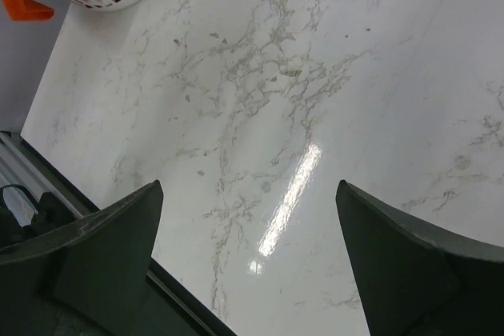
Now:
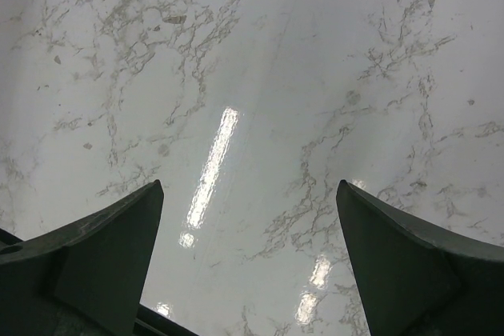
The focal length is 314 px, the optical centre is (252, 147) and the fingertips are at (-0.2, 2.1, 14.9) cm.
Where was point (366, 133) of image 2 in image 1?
[474, 201]
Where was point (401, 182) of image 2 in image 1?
out of view
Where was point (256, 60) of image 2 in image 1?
[363, 115]
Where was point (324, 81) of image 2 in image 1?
[431, 142]
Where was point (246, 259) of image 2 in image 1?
[330, 304]
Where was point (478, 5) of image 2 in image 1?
out of view
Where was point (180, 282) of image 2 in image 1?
[264, 313]
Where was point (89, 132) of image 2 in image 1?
[203, 161]
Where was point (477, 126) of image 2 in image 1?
out of view
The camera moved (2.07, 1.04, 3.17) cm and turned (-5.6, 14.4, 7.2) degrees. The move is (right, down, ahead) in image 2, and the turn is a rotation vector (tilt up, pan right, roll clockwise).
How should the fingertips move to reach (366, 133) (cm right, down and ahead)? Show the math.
Match in image 1: (474, 201)
Lens distortion: small
Corrected for the turn = (474, 201) rotated by (5.6, -14.4, -7.2) degrees = (373, 145)
Parallax in y = 145 − 133 = 12 px
Pixels from centre = 145 − 147 = -2 px
Depth = (focal length × move down − pixels from centre × move ahead) / parallax = (314 × 1.04 − (-2) × 3.17) / 12 = (326.56 − (-6.34)) / 12 = 332.9 / 12 = 27.7 cm
Right of the camera = (x − centre x) × depth / focal length = (366 − 252) × 27.7 / 314 = 10.1 cm
Down from the camera = (y − centre y) × depth / focal length = (133 − 147) × 27.7 / 314 = -1.2 cm
From the fingertips = (right, down, depth) − fingertips = (10.1, -1.2, 27.7) − (-0.2, 2.1, 14.9) = (10.3, -3.3, 12.8) cm
Between the fingers? no
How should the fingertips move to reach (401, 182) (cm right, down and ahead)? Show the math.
Match in image 1: out of view, so can't triangulate
Depth by eye ≈ 27.7 cm
Right of the camera ≈ 13.3 cm
Down from the camera ≈ 3.2 cm
From the fingertips = (right, down, depth) − fingertips = (13.3, 3.2, 27.7) − (-0.2, 2.1, 14.9) = (13.5, 1.1, 12.8) cm
Between the fingers? no
